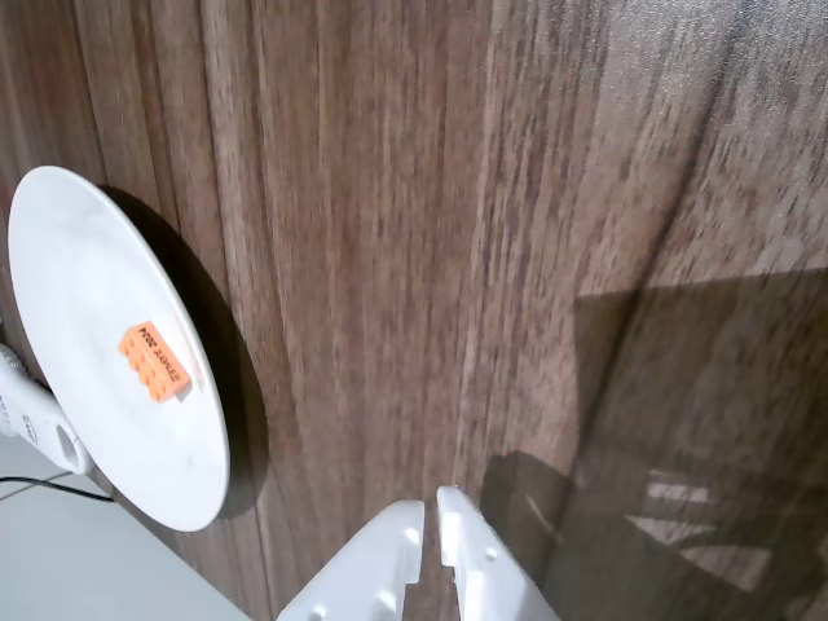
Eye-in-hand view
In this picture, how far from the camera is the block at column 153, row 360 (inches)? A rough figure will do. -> 9
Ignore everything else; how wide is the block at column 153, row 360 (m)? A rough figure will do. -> 0.02
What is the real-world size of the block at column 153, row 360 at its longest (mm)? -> 43
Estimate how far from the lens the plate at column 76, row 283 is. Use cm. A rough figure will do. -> 28
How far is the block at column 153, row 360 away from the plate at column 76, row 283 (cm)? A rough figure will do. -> 10
